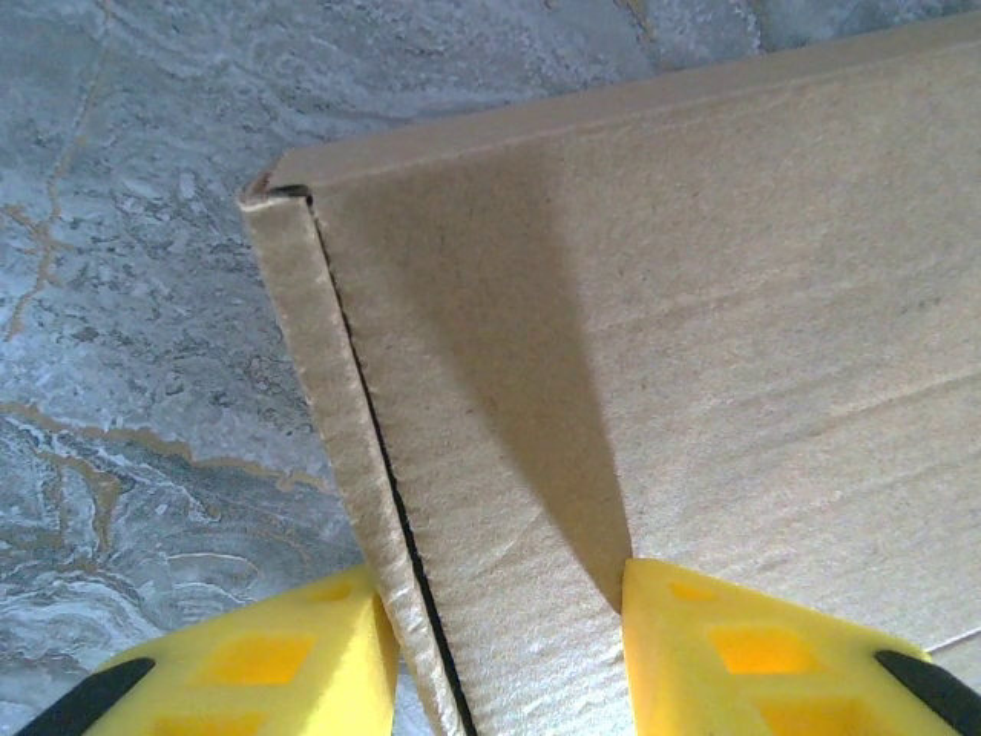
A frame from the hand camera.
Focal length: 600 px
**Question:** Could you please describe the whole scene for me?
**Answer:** A brown cardboard box lies on a grey, marble-patterned surface with tan veins. Two yellow gripper fingers reach in from the bottom of the picture, one on either side of the box's left edge area. A shadow falls across the cardboard.

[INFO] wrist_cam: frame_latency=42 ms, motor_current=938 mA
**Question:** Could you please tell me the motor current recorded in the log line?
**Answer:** 938 mA

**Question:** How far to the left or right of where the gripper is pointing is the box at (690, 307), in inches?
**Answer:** Looks like 0.9 in right.

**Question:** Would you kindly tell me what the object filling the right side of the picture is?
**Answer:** A cardboard box.

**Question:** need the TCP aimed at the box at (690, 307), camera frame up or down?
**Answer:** Up from the camera's view.

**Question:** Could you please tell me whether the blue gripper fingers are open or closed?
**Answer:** The fingers are yellow, and they're open.

